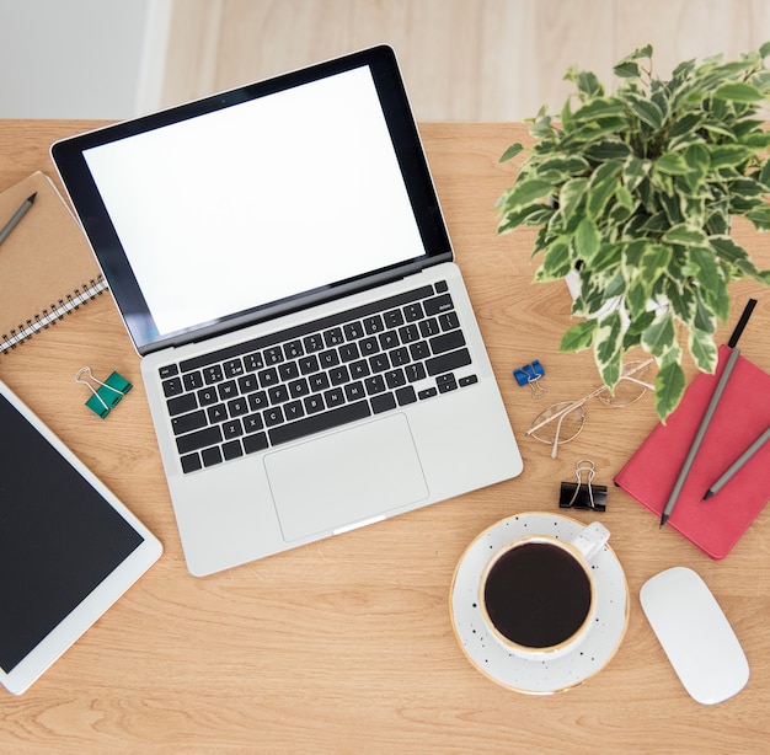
Query: The length of the pen on notebook near [700, 435] is what in mm?
Result: Measured along its longest side, the pen on notebook near [700, 435] is about 164 mm.
Query: How wide does the white saucer measure in mm?
Result: The true width of the white saucer is 150 mm.
Query: how long the laptop keyboard is in mm?
Result: Judging from the image, the laptop keyboard is about 265 mm long.
